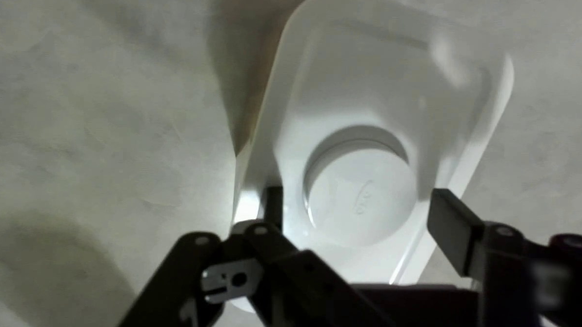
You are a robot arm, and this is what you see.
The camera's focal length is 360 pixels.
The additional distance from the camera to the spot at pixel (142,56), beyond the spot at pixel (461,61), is 6 in.
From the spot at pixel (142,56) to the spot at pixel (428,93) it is 9 in.
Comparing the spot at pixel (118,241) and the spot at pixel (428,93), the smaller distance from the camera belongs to the spot at pixel (428,93).
